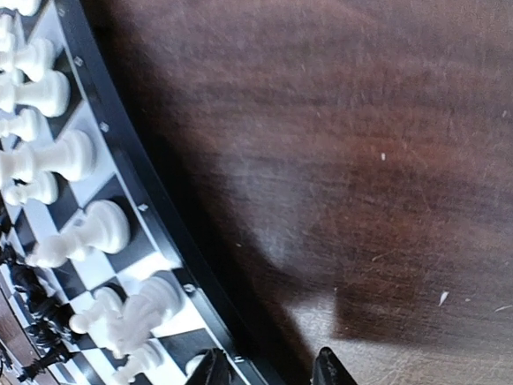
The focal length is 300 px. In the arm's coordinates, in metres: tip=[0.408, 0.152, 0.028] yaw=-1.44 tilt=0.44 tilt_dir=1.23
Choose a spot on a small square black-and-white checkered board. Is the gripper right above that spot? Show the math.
Small square black-and-white checkered board: at (184, 335)
Spot straight below the gripper: (286, 334)
Offset right in the picture ~ -0.034 m
Offset up in the picture ~ 0.001 m
Picture right, in the arm's axes = (cos(yaw), sin(yaw)) = (cos(-1.44), sin(-1.44)) = (0.130, -0.991)
Picture up, in the arm's axes = (-sin(yaw), cos(yaw)) = (0.991, 0.130)
Move = offset right * picture right + offset up * picture up = -0.034 * (0.130, -0.991) + 0.001 * (0.991, 0.130) = (-0.003, 0.034) m
New position = tip + move = (0.408, 0.152) + (-0.003, 0.034) = (0.405, 0.186) m
Distance to move = sqrt((-0.003)**2 + 0.034**2) = 0.034 m
Lined up (within 0.02 m)? 0.034 >= 0.02, so no
